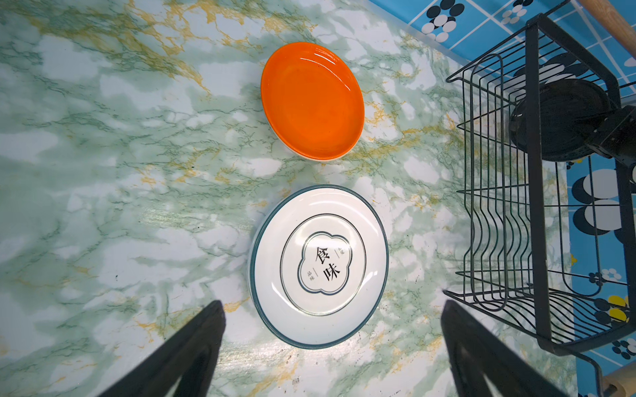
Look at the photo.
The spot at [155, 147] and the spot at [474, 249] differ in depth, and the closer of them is the spot at [155, 147].
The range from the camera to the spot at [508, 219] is 0.497 m.
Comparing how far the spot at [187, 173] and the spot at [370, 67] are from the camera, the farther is the spot at [370, 67].
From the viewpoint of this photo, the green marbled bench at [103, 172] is 0.226 m away.
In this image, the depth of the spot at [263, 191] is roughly 0.291 m.
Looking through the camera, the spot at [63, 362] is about 0.204 m away.
